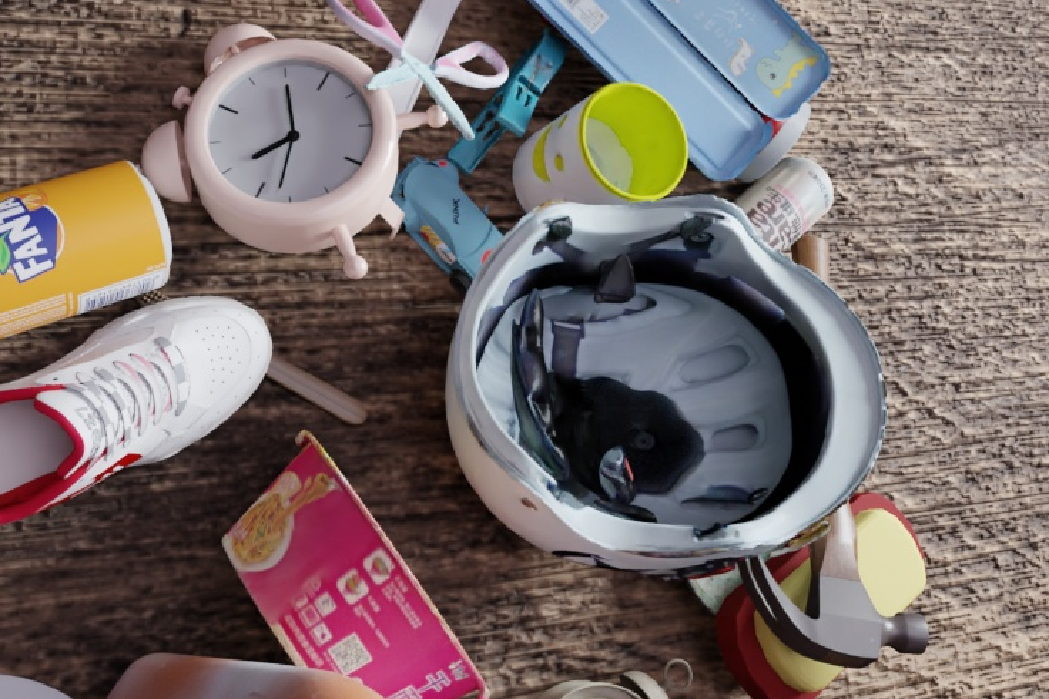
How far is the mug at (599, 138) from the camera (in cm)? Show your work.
Edges: (514, 155), (687, 154)
Real size ~ 11.9 cm
Apparent size = sqrt((687 - 514)**2 + (155 - 154)**2) = 173 px
Focal length ~ 1310 px
Distance = focal length * real size / apparent size = 1310 * 11.9 / 173 = 90.1 cm
